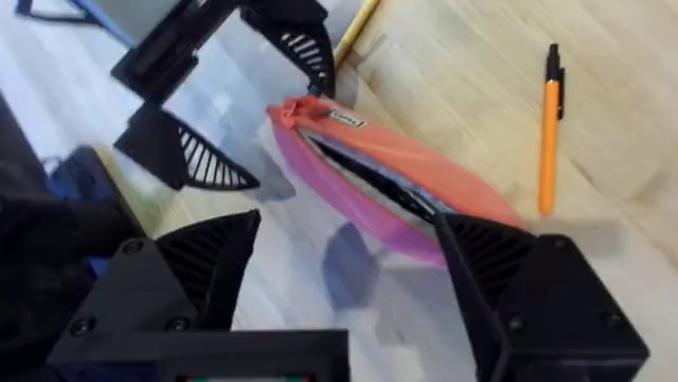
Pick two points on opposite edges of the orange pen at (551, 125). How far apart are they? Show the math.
Actual size ≈ 14.0 cm
Opposite edges: (547, 215), (556, 44)
Size in pixels = √((556 − 547)² + (215 − 44)²) = 171 px
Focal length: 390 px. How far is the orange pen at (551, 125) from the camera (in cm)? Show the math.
Distance = focal length × actual size ÷ size in pixels = 390 × 14.0 ÷ 171 = 31.9 cm
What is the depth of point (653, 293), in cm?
29.1
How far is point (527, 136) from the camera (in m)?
0.324
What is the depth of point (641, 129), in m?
0.301
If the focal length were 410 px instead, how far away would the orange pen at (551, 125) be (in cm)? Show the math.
Distance = focal length × actual size ÷ size in pixels = 410 × 14.0 ÷ 171 = 33.6 cm
